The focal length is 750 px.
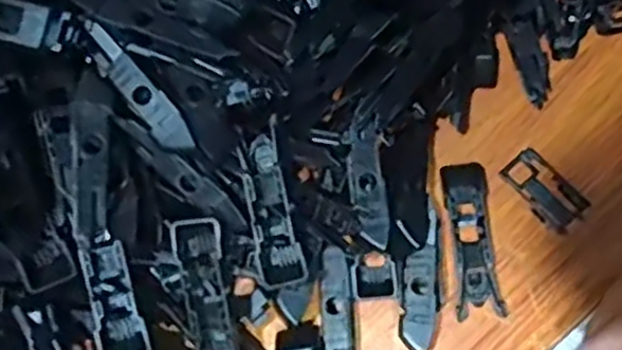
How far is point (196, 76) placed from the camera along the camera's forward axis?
307 millimetres

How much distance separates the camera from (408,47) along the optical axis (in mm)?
311

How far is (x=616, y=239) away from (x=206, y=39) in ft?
0.637

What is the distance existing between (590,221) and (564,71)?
73 mm

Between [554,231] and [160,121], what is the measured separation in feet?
0.568

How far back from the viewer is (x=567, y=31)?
334 millimetres

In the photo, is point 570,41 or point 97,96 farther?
point 570,41

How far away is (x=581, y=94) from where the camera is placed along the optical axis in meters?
0.338

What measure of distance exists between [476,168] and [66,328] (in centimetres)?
18.6

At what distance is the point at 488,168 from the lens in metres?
0.334

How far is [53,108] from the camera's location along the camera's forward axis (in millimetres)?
311

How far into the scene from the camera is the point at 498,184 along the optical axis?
0.333 meters

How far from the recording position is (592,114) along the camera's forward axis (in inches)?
13.22

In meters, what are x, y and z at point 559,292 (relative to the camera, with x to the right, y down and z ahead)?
(0.109, 0.052, 0.317)

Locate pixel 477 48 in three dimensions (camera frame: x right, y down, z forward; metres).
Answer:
(0.077, -0.058, 0.338)

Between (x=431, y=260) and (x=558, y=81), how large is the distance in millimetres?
107

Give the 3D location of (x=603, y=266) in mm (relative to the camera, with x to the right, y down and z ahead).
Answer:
(129, 41, 317)

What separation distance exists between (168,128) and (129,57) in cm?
3.2

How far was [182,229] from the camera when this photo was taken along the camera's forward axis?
299 mm
